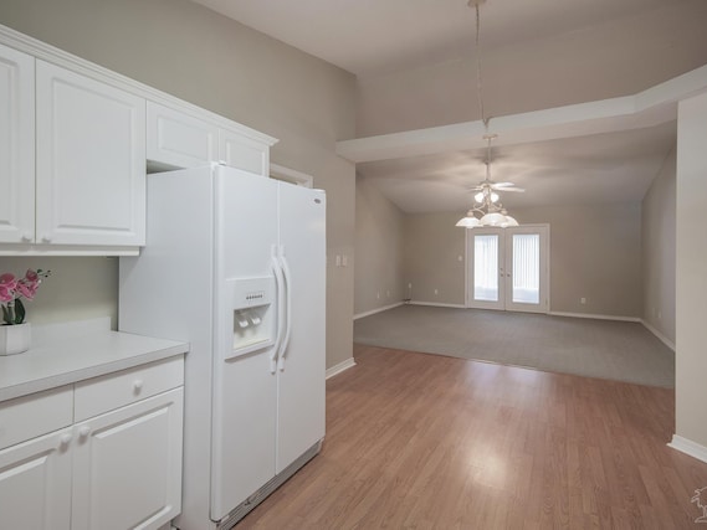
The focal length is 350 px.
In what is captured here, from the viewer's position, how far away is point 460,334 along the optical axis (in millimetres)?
5767

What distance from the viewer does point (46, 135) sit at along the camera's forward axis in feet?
4.73

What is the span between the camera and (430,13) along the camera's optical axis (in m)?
2.69

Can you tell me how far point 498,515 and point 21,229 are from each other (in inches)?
99.3

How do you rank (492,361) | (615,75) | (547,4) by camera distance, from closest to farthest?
(547,4) → (615,75) → (492,361)

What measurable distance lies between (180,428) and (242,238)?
3.12 feet

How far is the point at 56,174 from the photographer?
1.48 meters

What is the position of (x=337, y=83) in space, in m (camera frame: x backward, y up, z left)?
(-3.86, 2.02, 0.17)

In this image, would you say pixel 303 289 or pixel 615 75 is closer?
pixel 303 289

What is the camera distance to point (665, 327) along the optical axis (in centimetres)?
502

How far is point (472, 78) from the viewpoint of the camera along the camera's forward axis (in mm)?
3735

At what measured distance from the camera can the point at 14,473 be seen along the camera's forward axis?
46.2 inches

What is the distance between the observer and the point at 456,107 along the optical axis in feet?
13.9

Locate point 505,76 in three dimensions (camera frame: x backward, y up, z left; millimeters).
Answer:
(-3641, 2023, -1629)

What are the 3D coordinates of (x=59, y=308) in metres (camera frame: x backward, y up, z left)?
(-1.79, -0.22, 1.48)

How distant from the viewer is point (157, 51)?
2.22 m

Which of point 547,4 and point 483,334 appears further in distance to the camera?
point 483,334

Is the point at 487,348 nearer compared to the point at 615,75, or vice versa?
the point at 615,75

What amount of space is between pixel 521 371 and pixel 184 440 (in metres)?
3.57

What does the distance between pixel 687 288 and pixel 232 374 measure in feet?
9.70

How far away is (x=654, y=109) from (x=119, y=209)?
141 inches

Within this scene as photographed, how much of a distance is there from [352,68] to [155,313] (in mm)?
3234

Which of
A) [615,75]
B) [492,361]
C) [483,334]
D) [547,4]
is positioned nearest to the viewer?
[547,4]
